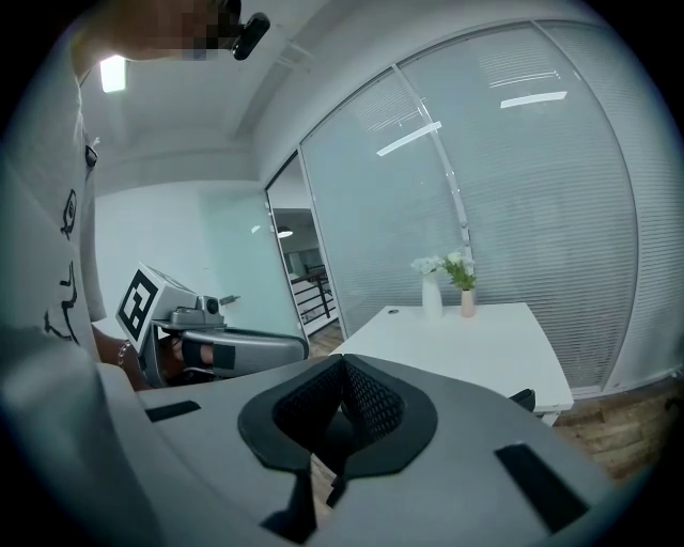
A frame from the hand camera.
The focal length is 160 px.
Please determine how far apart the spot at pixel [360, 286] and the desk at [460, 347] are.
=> 0.818 m
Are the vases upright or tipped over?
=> Standing upright
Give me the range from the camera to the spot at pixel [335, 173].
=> 1.104 m
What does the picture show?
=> A fisheye view over a grey gripper shows a white table with two vases of flowers in front of a glass partition, with a person holding another device on the left.
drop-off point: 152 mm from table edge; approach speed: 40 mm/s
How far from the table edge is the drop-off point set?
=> The drop-off point is set at 152 mm from the table edge.
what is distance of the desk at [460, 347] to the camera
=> 0.447 m
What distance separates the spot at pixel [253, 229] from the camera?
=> 1.720 m
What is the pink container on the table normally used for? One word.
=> Flowers
